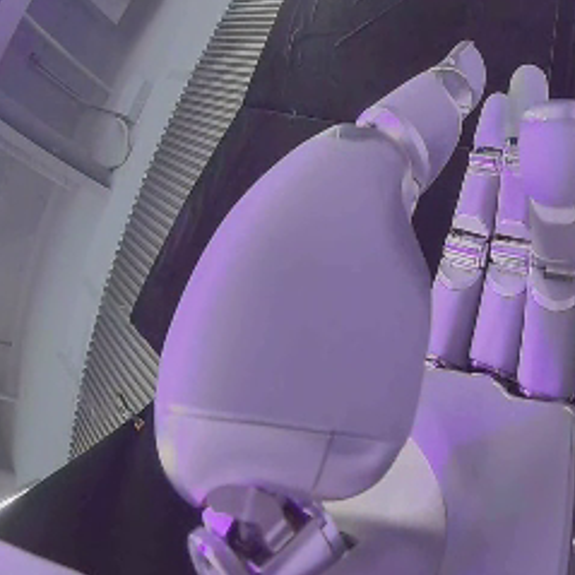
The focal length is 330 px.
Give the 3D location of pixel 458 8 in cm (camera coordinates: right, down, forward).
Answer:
(44.9, -62.4, 67.9)

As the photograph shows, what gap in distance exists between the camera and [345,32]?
91.8 cm

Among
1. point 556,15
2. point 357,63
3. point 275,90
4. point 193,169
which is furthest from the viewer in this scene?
point 193,169

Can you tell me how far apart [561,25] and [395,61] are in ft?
1.58

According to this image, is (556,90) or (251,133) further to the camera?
(251,133)

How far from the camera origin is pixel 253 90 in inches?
45.43

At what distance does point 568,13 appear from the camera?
48.1 cm

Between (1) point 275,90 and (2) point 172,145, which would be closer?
(1) point 275,90

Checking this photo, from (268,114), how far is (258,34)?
394 mm

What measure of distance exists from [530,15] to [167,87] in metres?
1.70

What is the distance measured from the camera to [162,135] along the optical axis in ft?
5.09

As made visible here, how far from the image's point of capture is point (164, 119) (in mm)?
1568

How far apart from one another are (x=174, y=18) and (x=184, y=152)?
2.901 feet

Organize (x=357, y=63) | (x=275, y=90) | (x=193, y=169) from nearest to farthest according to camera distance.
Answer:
(x=357, y=63)
(x=275, y=90)
(x=193, y=169)

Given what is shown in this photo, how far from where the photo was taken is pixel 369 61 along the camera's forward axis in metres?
0.85

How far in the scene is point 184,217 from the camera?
1.29 metres

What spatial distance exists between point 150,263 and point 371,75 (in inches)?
43.65

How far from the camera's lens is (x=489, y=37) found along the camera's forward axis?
62.0cm

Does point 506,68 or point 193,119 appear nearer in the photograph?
point 506,68

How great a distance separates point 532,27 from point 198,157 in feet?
4.14

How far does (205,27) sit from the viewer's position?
1518 mm

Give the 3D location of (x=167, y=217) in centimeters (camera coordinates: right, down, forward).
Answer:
(-52.3, -21.2, 140.7)

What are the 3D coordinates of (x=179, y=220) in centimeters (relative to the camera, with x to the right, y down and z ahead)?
(-43.3, -19.1, 130.1)
